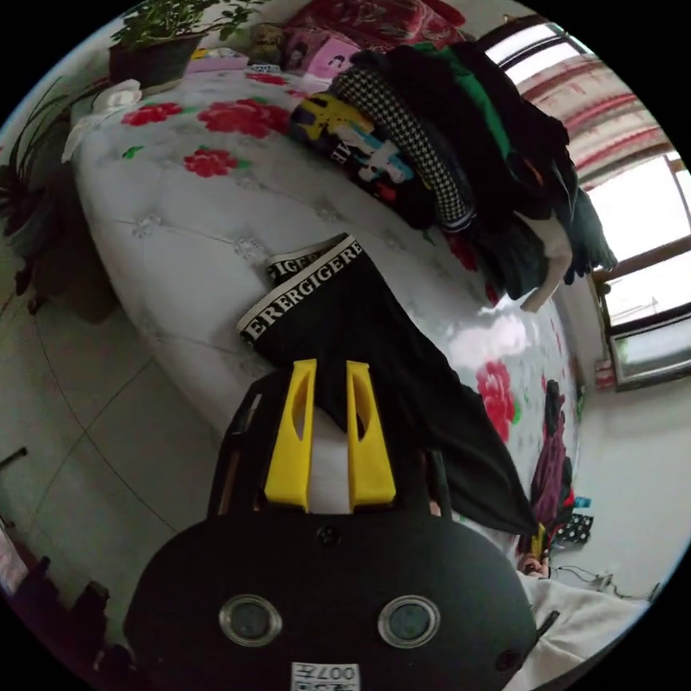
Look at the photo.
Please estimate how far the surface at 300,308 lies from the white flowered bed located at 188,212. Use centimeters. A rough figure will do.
Approx. 20 cm
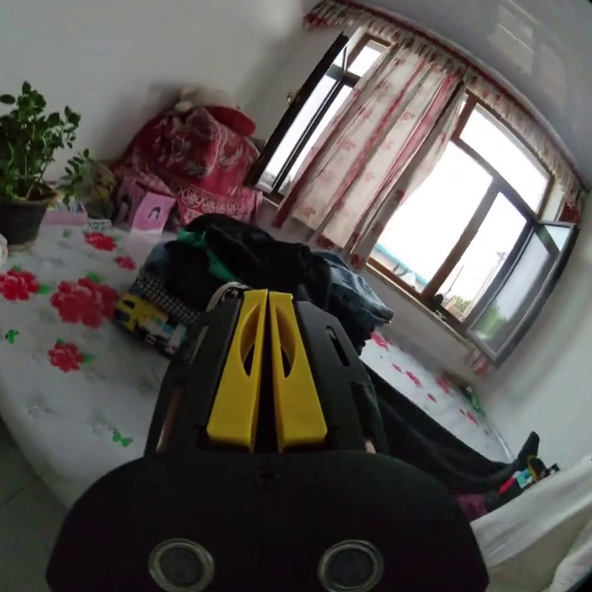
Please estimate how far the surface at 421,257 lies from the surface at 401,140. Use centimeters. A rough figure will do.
Approx. 125 cm
